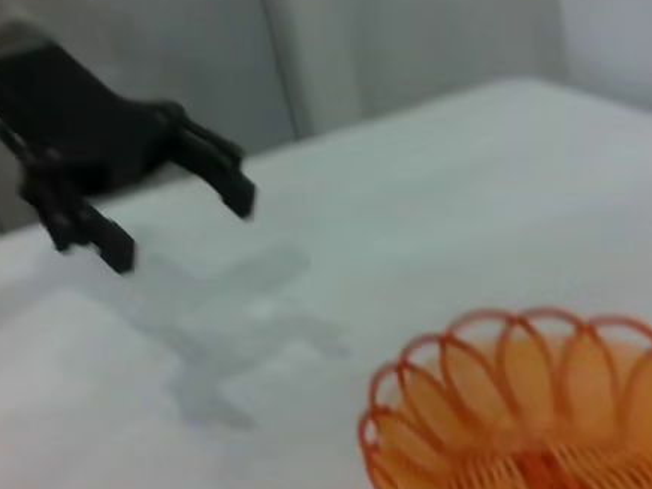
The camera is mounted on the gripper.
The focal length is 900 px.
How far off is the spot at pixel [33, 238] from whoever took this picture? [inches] 30.1
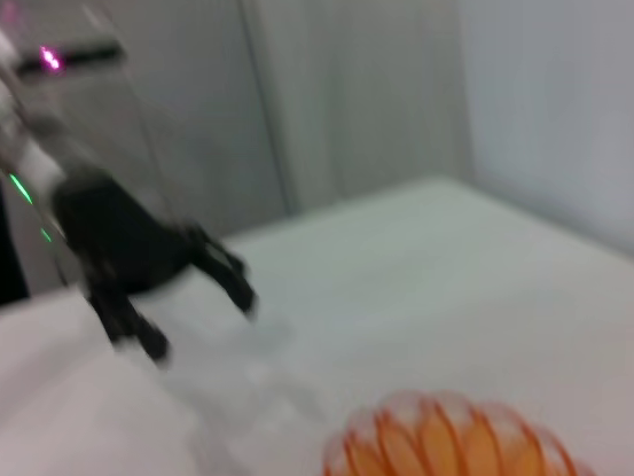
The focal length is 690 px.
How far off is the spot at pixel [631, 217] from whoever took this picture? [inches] 27.3
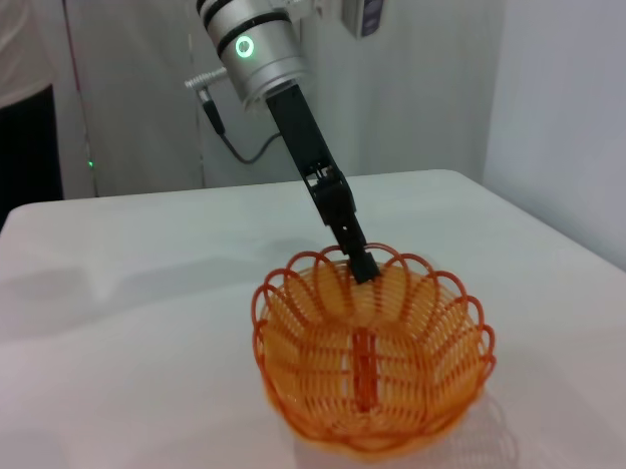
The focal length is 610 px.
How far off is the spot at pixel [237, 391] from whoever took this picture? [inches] 17.3
